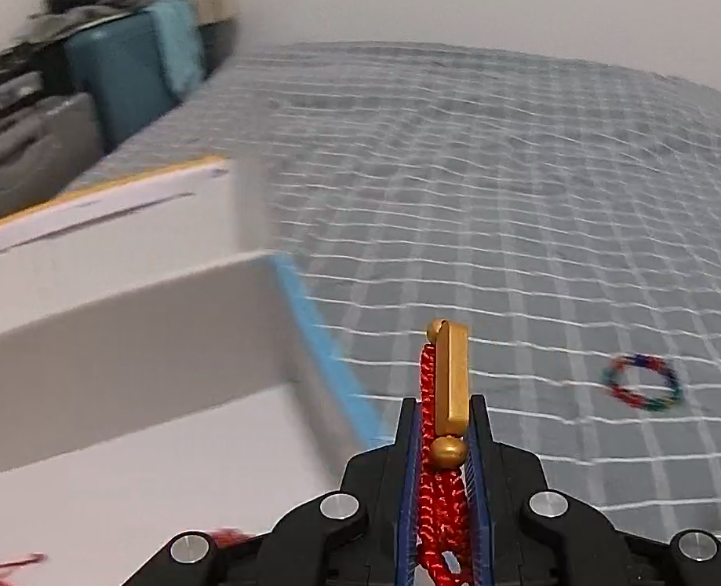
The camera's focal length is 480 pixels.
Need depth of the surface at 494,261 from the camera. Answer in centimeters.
49.1 centimeters.
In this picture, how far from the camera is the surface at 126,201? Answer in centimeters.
It's about 47.3 centimeters away.
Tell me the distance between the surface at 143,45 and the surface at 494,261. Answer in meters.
About 0.909 meters, straight-line.
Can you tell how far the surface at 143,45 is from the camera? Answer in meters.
Maybe 0.892 meters.
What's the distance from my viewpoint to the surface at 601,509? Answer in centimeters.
Estimated at 27.1 centimeters.
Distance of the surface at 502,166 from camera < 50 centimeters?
nope
